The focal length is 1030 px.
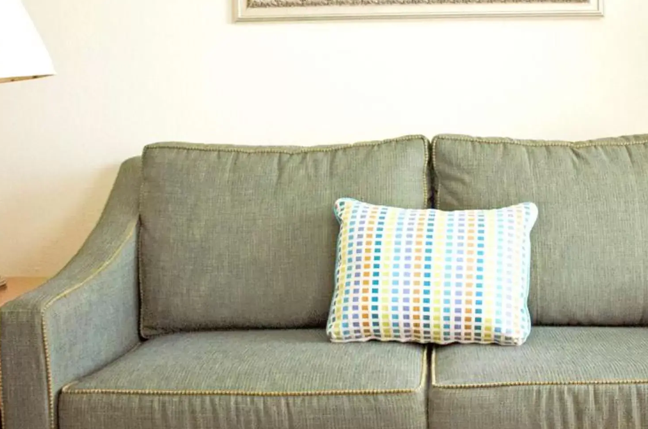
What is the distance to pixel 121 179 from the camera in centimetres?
284

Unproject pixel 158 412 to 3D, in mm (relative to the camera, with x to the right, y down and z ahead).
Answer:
(-336, 403, 2165)

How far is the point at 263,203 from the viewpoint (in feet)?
8.77

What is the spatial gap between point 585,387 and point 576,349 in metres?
0.21

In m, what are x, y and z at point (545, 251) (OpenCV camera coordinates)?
(0.56, 0.09, 2.57)

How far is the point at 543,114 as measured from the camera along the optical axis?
118 inches

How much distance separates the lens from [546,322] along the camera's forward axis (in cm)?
257

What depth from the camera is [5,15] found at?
258cm

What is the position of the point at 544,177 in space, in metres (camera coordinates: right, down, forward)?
(0.57, -0.10, 2.63)

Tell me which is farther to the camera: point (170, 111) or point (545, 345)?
point (170, 111)

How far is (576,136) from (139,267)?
1305mm

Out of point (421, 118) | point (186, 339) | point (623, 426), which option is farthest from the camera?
point (421, 118)

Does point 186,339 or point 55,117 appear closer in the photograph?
point 186,339

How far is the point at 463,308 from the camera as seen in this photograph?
7.73ft

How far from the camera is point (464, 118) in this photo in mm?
3009

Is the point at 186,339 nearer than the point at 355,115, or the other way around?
the point at 186,339

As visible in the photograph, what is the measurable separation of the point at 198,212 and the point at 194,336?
326 mm

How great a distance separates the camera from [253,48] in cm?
303

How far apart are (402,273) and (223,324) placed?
525 millimetres

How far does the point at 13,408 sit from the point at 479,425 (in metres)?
0.95

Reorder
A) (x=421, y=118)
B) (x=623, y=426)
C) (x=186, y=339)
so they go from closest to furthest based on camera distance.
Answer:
1. (x=623, y=426)
2. (x=186, y=339)
3. (x=421, y=118)

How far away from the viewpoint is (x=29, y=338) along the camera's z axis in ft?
7.10

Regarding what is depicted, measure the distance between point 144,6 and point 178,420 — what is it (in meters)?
1.38
